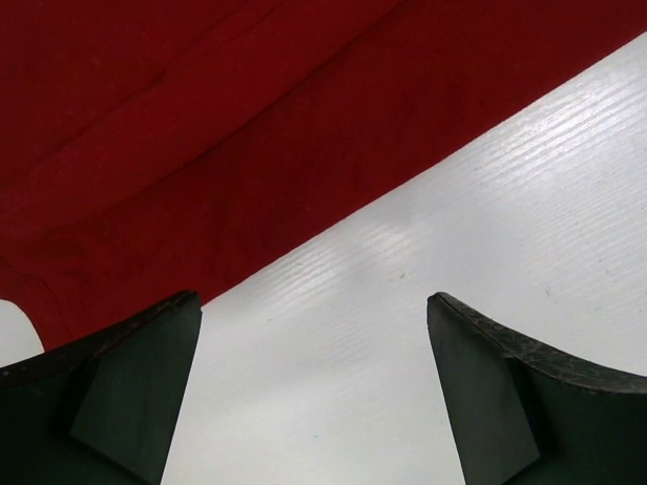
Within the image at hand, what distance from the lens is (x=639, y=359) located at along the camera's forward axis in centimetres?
23.7

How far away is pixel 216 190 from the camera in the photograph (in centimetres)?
20.3

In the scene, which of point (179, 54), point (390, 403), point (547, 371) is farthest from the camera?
point (390, 403)

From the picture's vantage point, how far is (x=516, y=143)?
195mm

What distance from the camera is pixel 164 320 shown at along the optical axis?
118 mm

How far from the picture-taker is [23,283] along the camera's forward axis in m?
0.224

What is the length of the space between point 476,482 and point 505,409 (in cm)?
3.1

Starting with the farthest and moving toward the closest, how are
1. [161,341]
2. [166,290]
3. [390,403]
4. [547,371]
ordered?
1. [390,403]
2. [166,290]
3. [161,341]
4. [547,371]

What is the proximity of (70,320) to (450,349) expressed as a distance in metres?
0.207

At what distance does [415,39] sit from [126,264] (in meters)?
0.179

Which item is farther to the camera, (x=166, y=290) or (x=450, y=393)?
(x=166, y=290)

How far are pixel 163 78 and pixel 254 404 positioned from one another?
0.192 metres

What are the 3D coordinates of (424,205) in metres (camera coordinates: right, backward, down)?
(0.051, -0.208, -0.019)

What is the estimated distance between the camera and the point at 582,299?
22.4 centimetres

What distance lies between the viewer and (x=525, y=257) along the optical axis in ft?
0.710

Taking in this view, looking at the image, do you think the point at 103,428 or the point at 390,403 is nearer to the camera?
the point at 103,428

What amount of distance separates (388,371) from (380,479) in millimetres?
92

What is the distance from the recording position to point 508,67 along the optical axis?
18.0cm

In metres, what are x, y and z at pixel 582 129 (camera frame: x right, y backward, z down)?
(0.123, -0.192, -0.053)

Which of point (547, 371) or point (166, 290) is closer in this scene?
point (547, 371)

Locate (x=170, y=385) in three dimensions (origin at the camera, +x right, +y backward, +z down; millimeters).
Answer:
(-46, -122, 43)

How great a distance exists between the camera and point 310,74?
18.3 centimetres

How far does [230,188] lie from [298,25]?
79 mm
